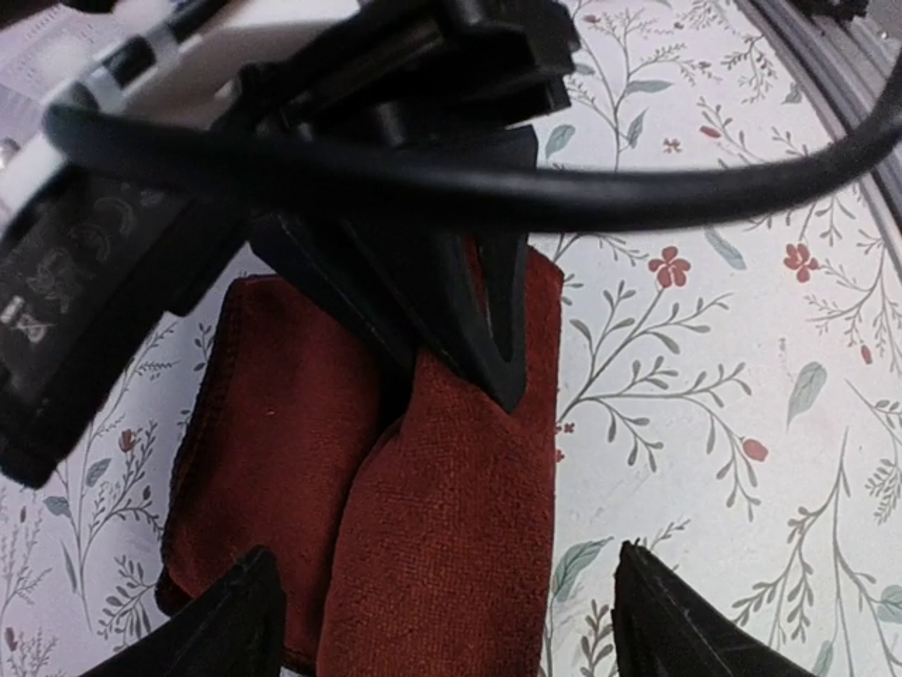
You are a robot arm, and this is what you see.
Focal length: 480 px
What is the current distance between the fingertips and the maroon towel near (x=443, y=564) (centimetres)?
0.6 cm
